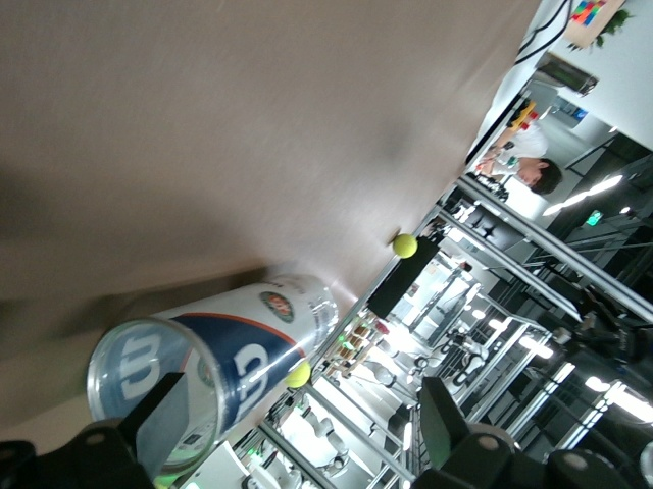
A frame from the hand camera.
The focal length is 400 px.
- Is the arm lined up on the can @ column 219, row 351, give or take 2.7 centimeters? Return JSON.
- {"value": false}
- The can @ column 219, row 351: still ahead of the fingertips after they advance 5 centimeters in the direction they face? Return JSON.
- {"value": false}
